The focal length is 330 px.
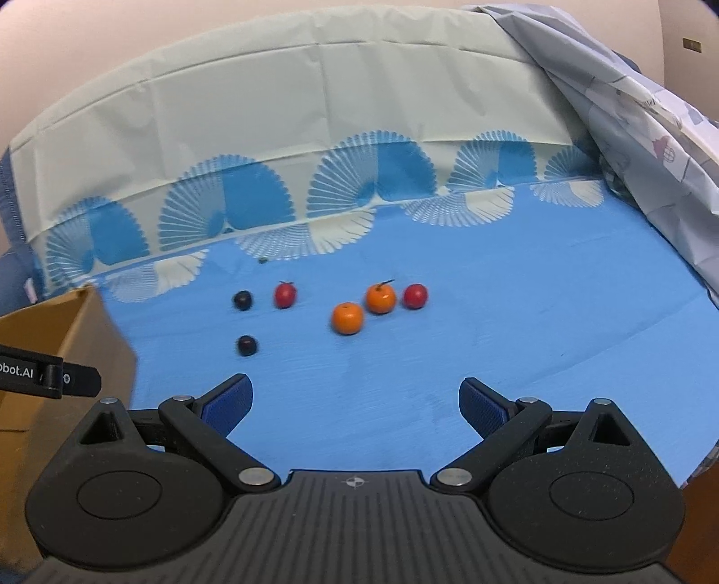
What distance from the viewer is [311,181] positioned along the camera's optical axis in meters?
0.59

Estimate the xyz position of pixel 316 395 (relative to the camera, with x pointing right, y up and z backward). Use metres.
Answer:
(-0.040, -0.094, -0.325)

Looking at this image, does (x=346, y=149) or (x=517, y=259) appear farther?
(x=346, y=149)

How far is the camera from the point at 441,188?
0.65 metres

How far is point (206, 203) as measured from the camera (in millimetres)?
559

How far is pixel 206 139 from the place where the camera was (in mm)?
511

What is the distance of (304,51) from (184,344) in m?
0.54

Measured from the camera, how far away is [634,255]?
43.5cm

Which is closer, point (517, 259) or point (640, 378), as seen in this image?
point (640, 378)

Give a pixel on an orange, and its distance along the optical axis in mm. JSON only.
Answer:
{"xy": [347, 318], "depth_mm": 381}

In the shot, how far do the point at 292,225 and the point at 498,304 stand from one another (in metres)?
0.39

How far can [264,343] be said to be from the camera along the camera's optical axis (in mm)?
390

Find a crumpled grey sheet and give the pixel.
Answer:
(629, 135)

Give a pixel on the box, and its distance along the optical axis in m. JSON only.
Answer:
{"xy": [68, 342], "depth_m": 0.239}

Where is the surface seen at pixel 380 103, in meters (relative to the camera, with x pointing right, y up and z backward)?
(0.045, 0.373, -0.557)

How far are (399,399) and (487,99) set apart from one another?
643 mm

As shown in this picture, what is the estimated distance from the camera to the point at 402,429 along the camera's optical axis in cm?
28.3

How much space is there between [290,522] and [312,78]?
646 mm

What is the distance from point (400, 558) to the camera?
0.04m

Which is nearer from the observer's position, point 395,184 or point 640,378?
point 640,378
